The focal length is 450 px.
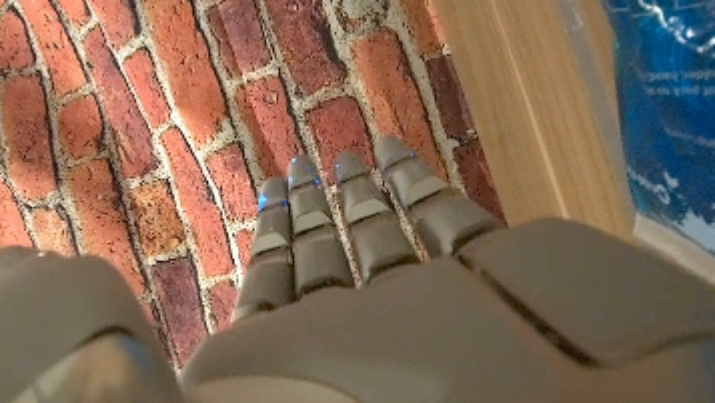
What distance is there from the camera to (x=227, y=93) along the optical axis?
0.490m

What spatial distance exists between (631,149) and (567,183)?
12.3cm

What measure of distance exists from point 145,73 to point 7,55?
254 millimetres

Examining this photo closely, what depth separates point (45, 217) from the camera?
0.497 meters

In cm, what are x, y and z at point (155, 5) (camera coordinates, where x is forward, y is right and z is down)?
(47.5, -23.5, -21.2)

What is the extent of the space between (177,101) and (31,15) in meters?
0.283

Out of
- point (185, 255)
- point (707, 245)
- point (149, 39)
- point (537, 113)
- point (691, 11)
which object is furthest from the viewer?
point (185, 255)

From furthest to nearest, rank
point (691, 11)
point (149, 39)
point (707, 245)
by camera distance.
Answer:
point (149, 39) > point (707, 245) > point (691, 11)

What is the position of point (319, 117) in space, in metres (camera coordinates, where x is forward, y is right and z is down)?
(0.494, -0.045, -0.086)

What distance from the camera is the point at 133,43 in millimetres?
478

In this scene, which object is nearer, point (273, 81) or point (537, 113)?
point (537, 113)

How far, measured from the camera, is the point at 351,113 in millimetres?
499

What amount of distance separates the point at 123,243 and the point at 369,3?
396 millimetres

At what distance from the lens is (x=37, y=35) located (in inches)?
21.03

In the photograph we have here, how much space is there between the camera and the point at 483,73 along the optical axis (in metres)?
0.438

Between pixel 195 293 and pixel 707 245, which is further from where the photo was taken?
pixel 195 293

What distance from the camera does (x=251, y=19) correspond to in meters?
0.485

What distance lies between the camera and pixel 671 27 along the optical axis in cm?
17.6

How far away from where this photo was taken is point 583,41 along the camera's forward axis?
267 millimetres

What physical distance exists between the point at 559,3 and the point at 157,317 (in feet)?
1.658

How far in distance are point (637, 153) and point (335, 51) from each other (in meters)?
0.334

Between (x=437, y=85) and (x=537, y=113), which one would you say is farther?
(x=437, y=85)

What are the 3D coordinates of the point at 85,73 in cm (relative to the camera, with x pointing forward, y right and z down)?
(53.6, -37.0, -16.2)
